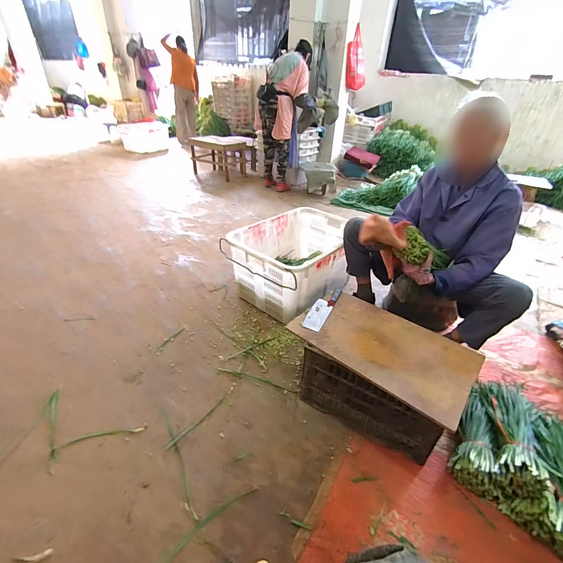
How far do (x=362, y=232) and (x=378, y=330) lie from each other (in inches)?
13.72

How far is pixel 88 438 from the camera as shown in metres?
0.99

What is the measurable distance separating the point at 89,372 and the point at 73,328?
12.11 inches

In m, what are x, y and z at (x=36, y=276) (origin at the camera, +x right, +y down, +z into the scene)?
(-1.378, -0.026, 1.719)

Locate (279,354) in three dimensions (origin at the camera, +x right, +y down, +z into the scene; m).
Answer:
(-0.005, 0.328, 1.320)

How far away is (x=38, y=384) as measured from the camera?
115.8 cm

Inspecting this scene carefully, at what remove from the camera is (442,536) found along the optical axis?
78.9 centimetres

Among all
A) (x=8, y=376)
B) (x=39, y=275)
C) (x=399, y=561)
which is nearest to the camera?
(x=399, y=561)

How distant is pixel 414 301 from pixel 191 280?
122.1cm

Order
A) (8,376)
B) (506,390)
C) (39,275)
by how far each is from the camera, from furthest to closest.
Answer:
(39,275) > (8,376) > (506,390)

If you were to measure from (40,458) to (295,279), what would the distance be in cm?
102.0

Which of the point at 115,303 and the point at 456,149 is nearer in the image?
the point at 456,149

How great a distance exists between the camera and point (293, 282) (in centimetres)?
124.6

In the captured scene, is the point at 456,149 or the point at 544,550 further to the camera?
the point at 456,149

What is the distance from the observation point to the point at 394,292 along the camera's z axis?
1.50 meters

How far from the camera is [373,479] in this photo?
0.90 m

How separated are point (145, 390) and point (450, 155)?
4.915 ft

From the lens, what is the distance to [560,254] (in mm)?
2114

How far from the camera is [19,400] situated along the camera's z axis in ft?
3.63

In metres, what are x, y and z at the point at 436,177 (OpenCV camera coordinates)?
(0.642, -0.429, 1.199)

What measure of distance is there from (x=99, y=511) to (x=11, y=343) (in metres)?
0.89

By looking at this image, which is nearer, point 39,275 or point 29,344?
point 29,344

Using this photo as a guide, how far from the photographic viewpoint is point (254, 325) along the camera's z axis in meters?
1.46
